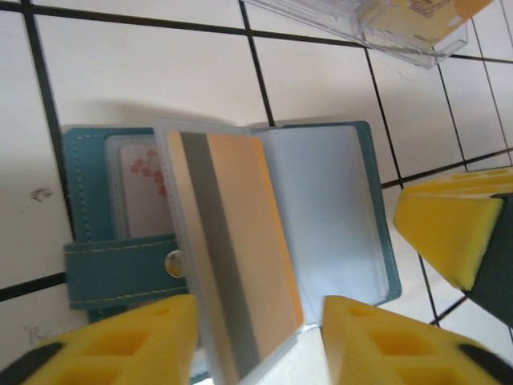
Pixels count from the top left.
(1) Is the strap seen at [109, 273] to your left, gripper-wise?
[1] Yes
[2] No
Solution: [1] Yes
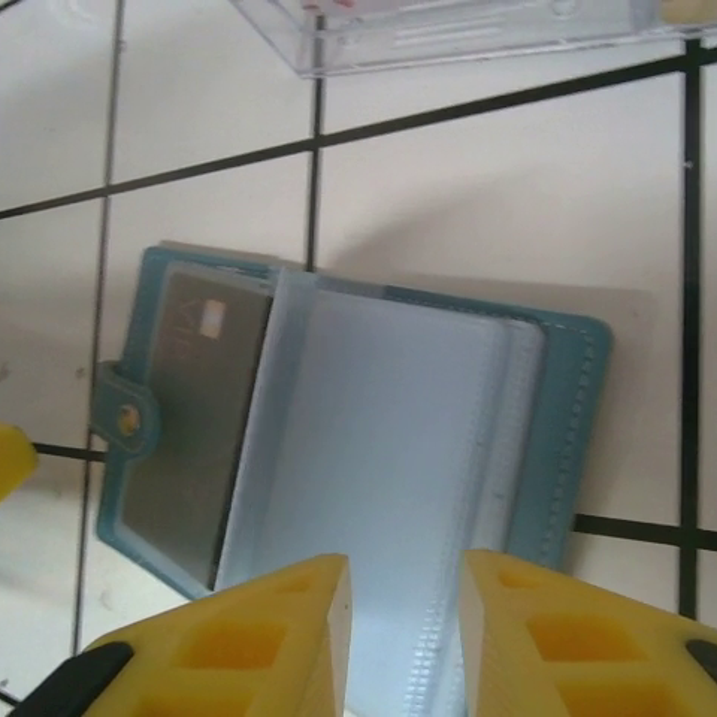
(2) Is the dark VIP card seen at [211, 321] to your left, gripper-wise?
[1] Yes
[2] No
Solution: [1] Yes
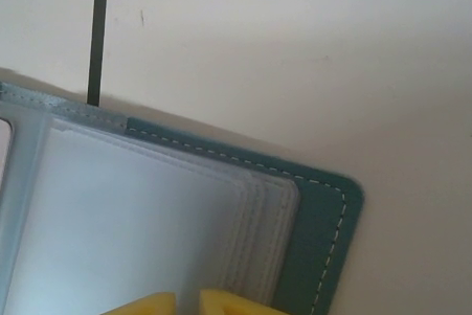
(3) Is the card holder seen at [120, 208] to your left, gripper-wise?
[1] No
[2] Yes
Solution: [2] Yes
